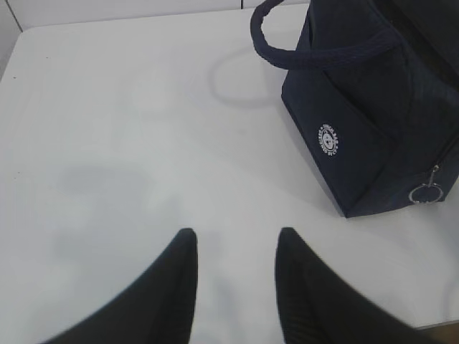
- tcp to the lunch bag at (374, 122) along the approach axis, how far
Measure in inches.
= 8.6
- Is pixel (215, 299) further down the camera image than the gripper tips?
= yes
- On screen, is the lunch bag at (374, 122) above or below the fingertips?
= above
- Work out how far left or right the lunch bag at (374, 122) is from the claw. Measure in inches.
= right: 5.1
